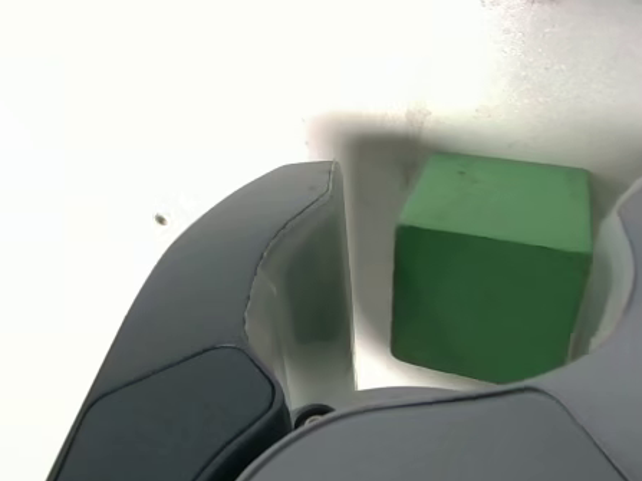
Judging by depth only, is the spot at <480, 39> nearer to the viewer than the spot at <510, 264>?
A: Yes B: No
B
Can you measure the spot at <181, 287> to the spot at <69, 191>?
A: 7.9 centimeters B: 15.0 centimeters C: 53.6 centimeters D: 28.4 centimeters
B
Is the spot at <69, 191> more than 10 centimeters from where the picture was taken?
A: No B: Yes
B
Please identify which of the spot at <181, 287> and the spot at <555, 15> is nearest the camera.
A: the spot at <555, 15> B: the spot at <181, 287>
B
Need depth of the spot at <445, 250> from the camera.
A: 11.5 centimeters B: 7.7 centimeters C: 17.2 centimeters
A
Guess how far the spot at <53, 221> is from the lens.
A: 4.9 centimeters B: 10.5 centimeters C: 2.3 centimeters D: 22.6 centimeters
D
